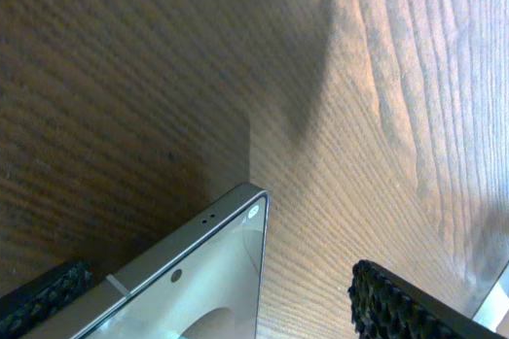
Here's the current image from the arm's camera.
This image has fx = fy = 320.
Measure how far the phone located at (x=181, y=296) sits above or below the gripper's centerline in the wrist view.
Down 0.6 cm
distance left right from fingers to the phone located at (x=181, y=296)?
Left 1.1 cm
